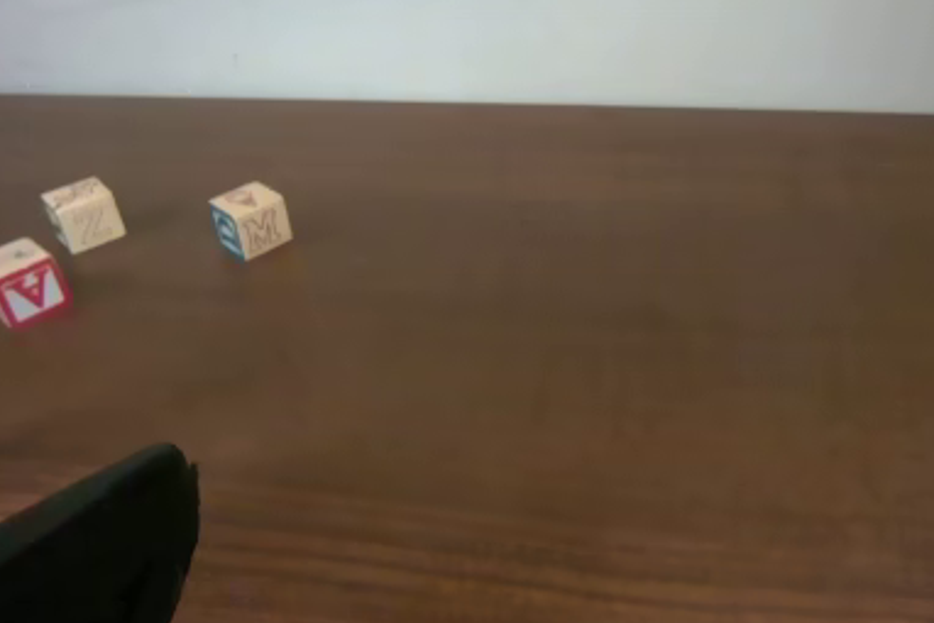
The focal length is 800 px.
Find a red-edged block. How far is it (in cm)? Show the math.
Position in the image: (20, 277)
Edge pixels: (2, 247), (38, 319)
Size in the image = √((38 - 2)² + (319 - 247)²) = 80 px
True size ≈ 4.1 cm
Depth = focal length × true size / size in the image = 800 × 4.1 / 80 = 41.0 cm
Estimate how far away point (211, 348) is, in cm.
38.2
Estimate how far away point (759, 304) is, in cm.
40.8
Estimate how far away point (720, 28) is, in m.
0.60
